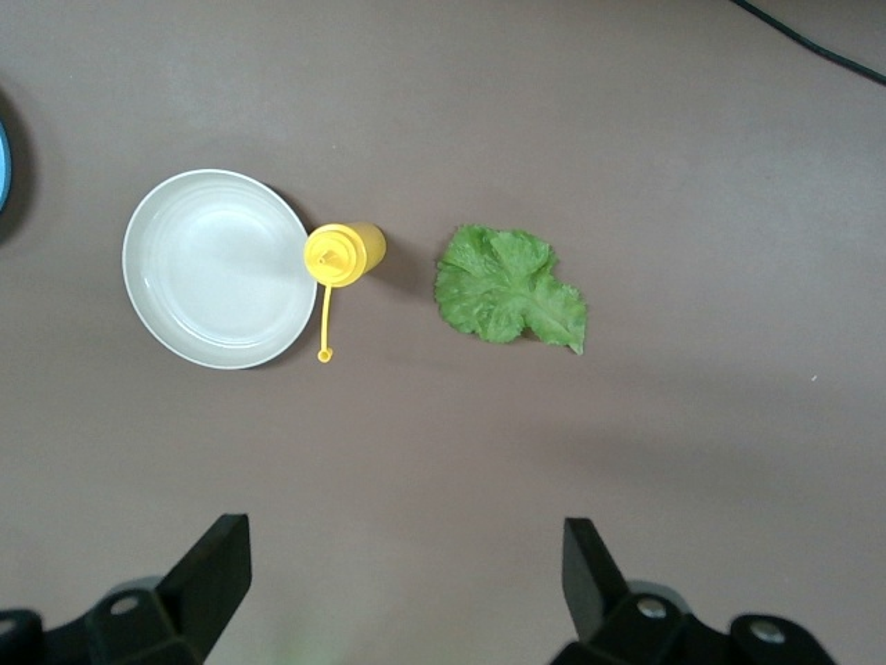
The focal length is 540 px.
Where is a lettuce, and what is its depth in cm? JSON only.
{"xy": [504, 288], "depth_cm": 52.8}
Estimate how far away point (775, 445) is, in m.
0.558
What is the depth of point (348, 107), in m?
0.511
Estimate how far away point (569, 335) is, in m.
0.534
